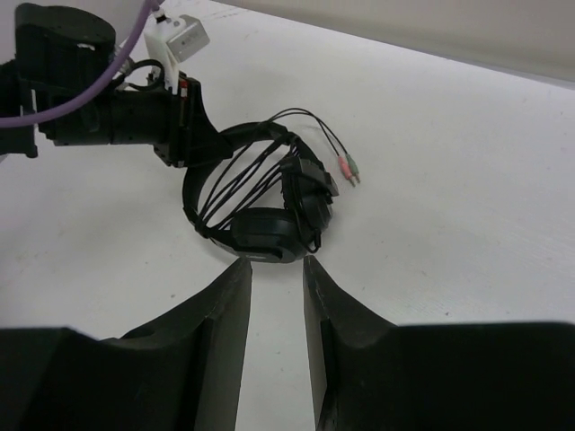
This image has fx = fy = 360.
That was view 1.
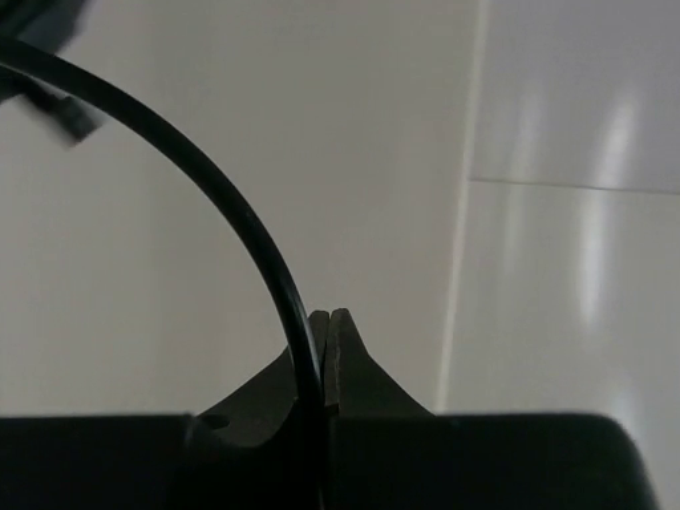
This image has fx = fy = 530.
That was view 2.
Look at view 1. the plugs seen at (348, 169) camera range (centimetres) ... 46.2
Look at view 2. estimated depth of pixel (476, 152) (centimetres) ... 52.9
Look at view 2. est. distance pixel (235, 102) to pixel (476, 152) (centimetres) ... 24.5
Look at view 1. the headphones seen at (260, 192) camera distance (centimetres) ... 45.2
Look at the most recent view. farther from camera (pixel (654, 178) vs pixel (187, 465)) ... pixel (654, 178)
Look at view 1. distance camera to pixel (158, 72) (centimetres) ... 36.1
